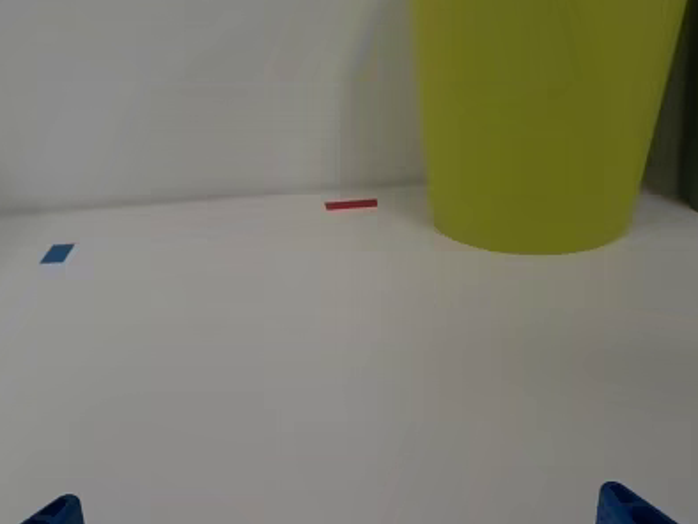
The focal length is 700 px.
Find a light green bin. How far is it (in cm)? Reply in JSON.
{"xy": [548, 71], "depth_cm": 43.8}
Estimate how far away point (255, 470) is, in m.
0.324
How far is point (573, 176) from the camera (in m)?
0.475
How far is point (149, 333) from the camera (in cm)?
44.3
